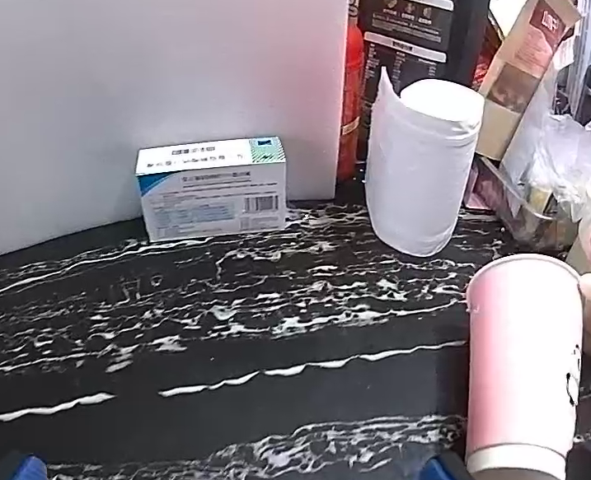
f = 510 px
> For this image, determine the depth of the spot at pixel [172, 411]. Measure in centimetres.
31.6 centimetres
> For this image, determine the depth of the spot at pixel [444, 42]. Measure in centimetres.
42.5 centimetres
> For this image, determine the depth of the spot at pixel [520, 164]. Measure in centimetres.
43.3 centimetres
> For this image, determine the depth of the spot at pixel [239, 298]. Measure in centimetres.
39.6 centimetres
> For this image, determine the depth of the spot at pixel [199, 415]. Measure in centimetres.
31.4 centimetres
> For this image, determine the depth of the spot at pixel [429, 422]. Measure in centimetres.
31.5 centimetres
